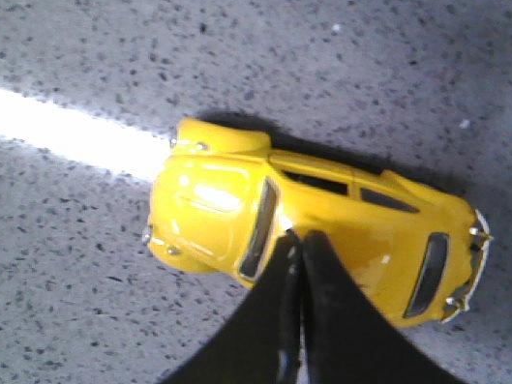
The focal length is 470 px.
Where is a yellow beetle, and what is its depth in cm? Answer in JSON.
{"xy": [229, 192], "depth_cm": 13.0}
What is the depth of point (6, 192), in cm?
16.4
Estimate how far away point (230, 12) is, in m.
0.159
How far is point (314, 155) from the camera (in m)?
0.164
